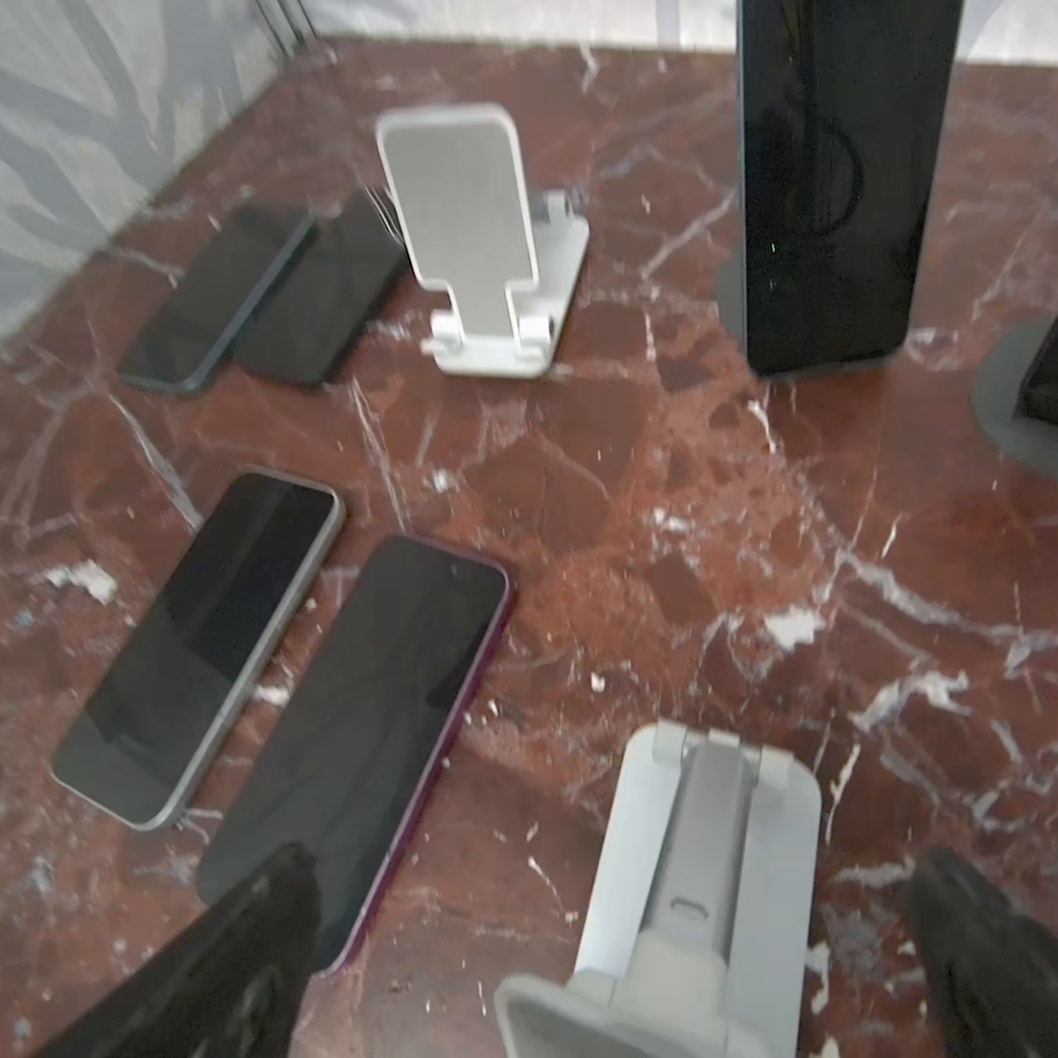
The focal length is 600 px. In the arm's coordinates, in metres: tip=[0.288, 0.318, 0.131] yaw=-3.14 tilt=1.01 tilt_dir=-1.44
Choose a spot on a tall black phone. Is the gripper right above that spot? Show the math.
Tall black phone: at (136, 751)
Where the gripper would land: (650, 885)
Gap right in the image ≈ -0.218 m
Gap up in the image ≈ 0.049 m
Image right, in the arm's axes = (cos(yaw), sin(yaw)) = (cos(-3.14), sin(-3.14)) = (-1.000, -0.002)
Image up, in the arm's axes = (-sin(yaw), cos(yaw)) = (0.002, -1.000)
Move = gap right × image right + gap up × image up = -0.218 × (-1.000, -0.002) + 0.049 × (0.002, -1.000) = (0.218, -0.049) m
Goal = tip + move = (0.288, 0.318) + (0.218, -0.049) = (0.506, 0.269) m
Distance to move = √(0.218² + (-0.049)²) = 0.223 m
Lined up (within 0.02 m)? 0.223 ≥ 0.02, so no
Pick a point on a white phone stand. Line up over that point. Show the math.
White phone stand: at (495, 248)
Where the gripper would land: (650, 885)
Gap right in the image ≈ -0.061 m
Gap up in the image ≈ 0.242 m
Image right, in the arm's axes = (cos(yaw), sin(yaw)) = (cos(-3.14), sin(-3.14)) = (-1.000, -0.002)
Image up, in the arm's axes = (-sin(yaw), cos(yaw)) = (0.002, -1.000)
Move = gap right × image right + gap up × image up = -0.061 × (-1.000, -0.002) + 0.242 × (0.002, -1.000) = (0.061, -0.242) m
Goal = tip + move = (0.288, 0.318) + (0.061, -0.242) = (0.349, 0.076) m
Distance to move = √(0.061² + (-0.242)²) = 0.250 m
Lined up already (within 0.02 m)? 0.250 ≥ 0.02, so no
